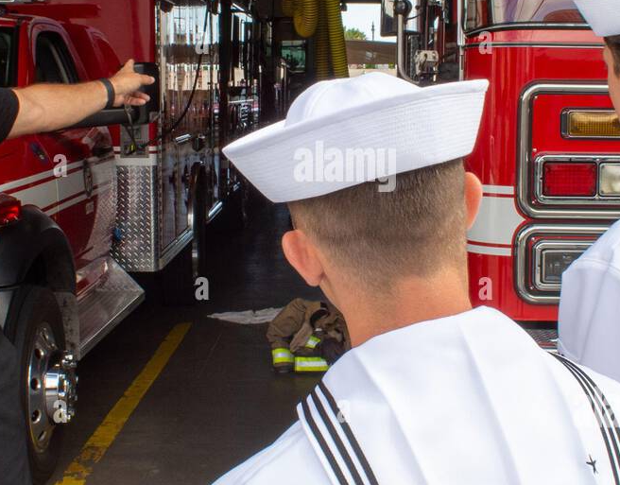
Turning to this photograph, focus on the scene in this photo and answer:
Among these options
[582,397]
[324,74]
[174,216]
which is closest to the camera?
[582,397]

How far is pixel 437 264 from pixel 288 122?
10.2 inches

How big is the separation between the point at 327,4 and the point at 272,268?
9.73ft

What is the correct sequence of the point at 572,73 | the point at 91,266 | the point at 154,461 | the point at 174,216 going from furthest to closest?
the point at 174,216 → the point at 91,266 → the point at 154,461 → the point at 572,73

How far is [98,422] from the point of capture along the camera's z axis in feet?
19.9

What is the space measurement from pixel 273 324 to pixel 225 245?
549 centimetres

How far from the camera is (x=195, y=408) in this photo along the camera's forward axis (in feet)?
20.5

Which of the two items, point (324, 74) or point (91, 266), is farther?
point (324, 74)

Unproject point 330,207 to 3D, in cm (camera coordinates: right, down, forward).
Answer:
(3, -4, 122)

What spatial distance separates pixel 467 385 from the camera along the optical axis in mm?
1095

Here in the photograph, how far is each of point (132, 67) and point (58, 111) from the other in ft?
1.43

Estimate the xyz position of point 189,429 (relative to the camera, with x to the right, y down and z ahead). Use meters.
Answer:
(-0.70, 1.09, 5.87)

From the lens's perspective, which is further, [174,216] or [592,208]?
[174,216]

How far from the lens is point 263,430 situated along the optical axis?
5.80 meters

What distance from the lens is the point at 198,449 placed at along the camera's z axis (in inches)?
218

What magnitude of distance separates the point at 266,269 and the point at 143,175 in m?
3.91

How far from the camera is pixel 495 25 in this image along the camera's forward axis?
14.3 feet

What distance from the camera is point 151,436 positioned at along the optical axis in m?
5.77

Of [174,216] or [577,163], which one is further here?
[174,216]

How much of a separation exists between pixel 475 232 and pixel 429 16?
3.84 ft

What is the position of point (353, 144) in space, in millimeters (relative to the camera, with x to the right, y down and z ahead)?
(52, -119, 1195)

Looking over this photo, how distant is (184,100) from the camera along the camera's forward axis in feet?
29.0

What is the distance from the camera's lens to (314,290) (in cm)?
986
